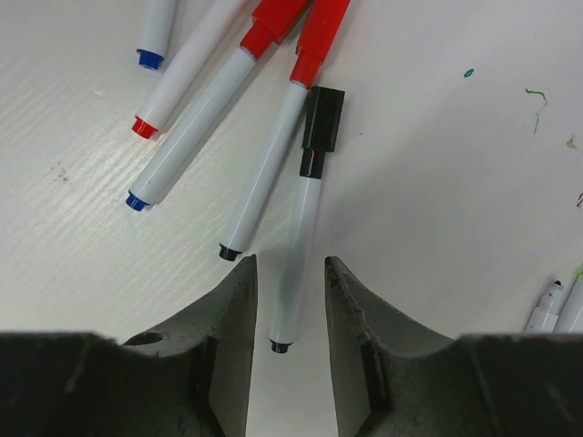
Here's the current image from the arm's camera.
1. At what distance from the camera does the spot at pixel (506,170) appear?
6.4 inches.
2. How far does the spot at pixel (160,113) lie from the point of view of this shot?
5.7 inches.
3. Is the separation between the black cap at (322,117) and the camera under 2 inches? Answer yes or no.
No.
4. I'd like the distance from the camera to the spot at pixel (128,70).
5.9 inches.
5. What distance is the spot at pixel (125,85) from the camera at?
5.9 inches.
